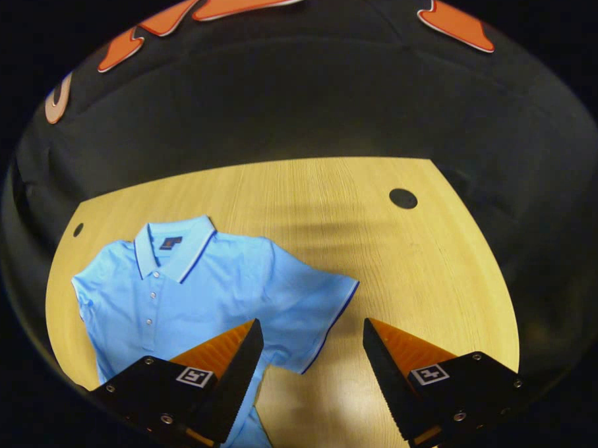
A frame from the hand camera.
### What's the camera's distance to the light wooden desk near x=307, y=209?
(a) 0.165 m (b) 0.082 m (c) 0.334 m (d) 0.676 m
c

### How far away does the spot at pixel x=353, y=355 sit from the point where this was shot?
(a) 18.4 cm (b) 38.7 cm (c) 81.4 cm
a

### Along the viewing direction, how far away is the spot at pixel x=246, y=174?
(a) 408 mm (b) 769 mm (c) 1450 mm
a

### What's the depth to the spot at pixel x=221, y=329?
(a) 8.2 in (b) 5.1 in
a

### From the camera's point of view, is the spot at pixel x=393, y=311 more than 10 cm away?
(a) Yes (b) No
a

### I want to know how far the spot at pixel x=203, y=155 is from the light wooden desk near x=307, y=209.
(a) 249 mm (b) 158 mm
a

